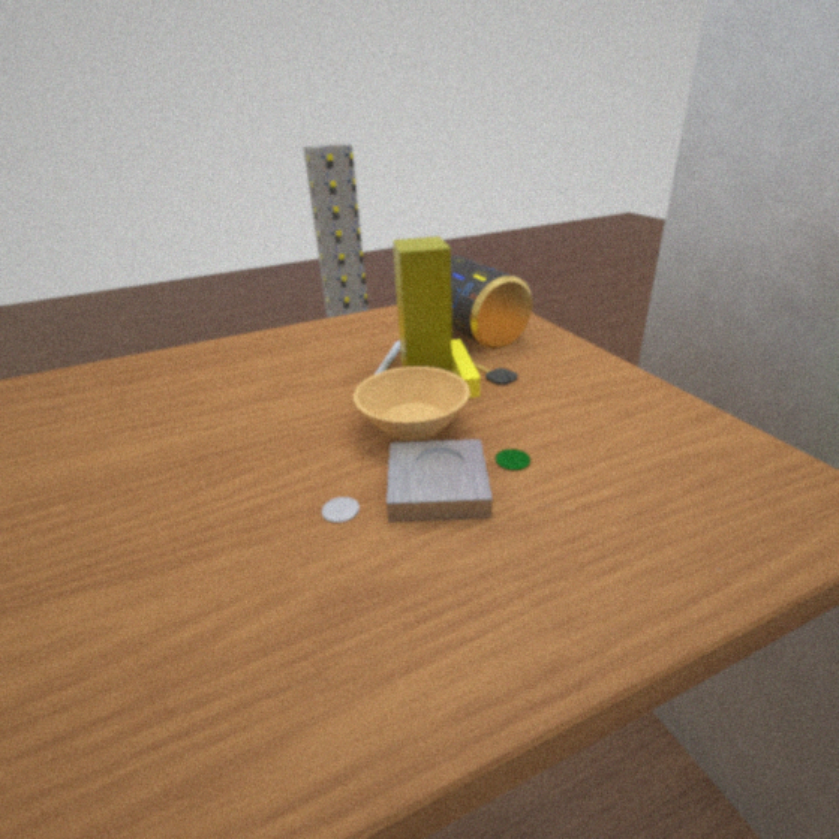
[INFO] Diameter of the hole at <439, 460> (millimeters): 32mm
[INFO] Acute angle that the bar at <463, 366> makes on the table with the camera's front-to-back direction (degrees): 6°
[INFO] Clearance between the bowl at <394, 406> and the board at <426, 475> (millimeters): 9mm
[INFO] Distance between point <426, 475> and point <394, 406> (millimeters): 111mm
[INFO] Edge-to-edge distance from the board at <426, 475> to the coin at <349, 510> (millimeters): 19mm
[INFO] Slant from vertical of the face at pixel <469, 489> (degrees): 90°
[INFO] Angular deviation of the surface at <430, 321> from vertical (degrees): 0°
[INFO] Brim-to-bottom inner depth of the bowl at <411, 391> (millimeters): 24mm
